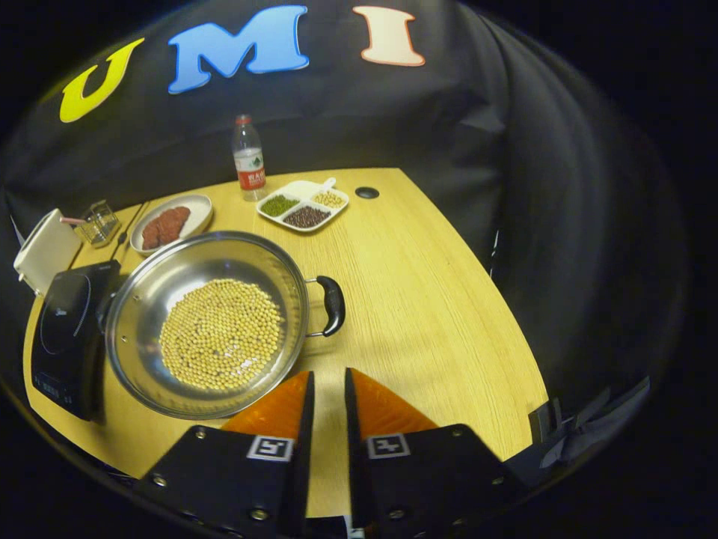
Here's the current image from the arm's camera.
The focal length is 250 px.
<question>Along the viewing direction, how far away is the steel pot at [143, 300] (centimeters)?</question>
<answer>approx. 23.5 centimeters</answer>
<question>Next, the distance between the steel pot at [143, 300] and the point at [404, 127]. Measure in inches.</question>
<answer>approx. 28.0 inches</answer>
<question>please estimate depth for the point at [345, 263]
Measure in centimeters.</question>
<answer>approx. 37.8 centimeters</answer>
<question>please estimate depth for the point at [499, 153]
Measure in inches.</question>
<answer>approx. 20.5 inches</answer>
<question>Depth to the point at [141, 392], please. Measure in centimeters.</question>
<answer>approx. 13.5 centimeters</answer>
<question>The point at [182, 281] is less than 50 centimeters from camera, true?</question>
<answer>yes</answer>
